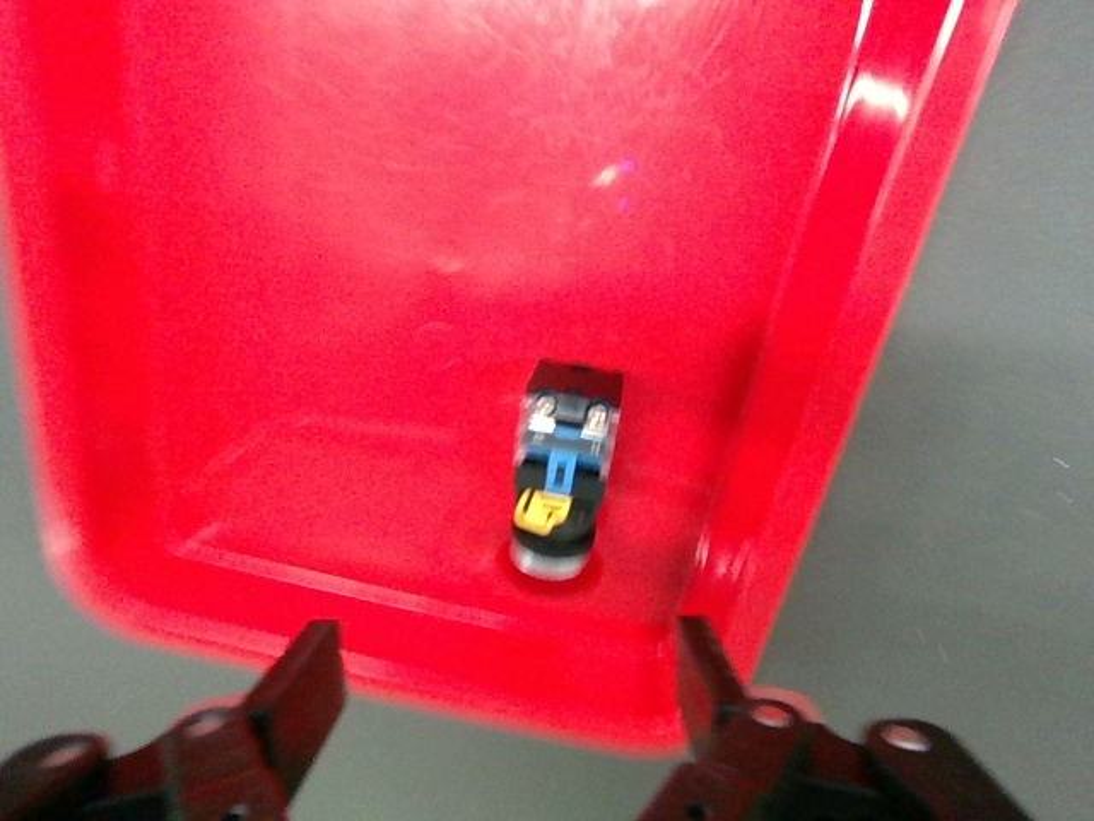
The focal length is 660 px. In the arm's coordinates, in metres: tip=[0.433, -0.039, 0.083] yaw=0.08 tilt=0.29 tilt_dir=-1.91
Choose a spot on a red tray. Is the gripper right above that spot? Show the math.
Red tray: at (313, 230)
Where the gripper would land: (538, 558)
Error right in the picture ≈ -0.077 m
Error up in the picture ≈ 0.098 m
Picture right, in the arm's axes = (cos(yaw), sin(yaw)) = (cos(0.08), sin(0.08)) = (0.997, 0.080)
Picture up, in the arm's axes = (-sin(yaw), cos(yaw)) = (-0.080, 0.997)
Move = error right × picture right + error up × picture up = -0.077 × (0.997, 0.080) + 0.098 × (-0.080, 0.997) = (-0.085, 0.092) m
New position = tip + move = (0.433, -0.039) + (-0.085, 0.092) = (0.348, 0.053) m
Length of the move = √((-0.085)² + 0.092²) = 0.125 m
Lined up (within 0.02 m)? 0.125 ≥ 0.02, so no
